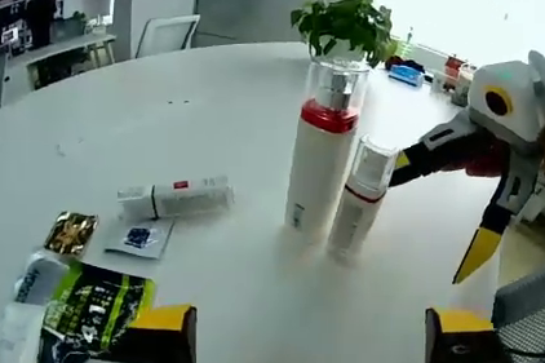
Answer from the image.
**A shout from the camera bounces off each object. Which of the small white bottle near [366, 187] or the potted plant sends its echo back quicker?**
The small white bottle

**Which of the small white bottle near [366, 187] or the potted plant would a ball rolled straight from the camera at constant speed hit first, if aimed at each in turn?**
The small white bottle

**If the small white bottle near [366, 187] is the target, which direction of camera turn would worsen the aim, right or left?**
Left

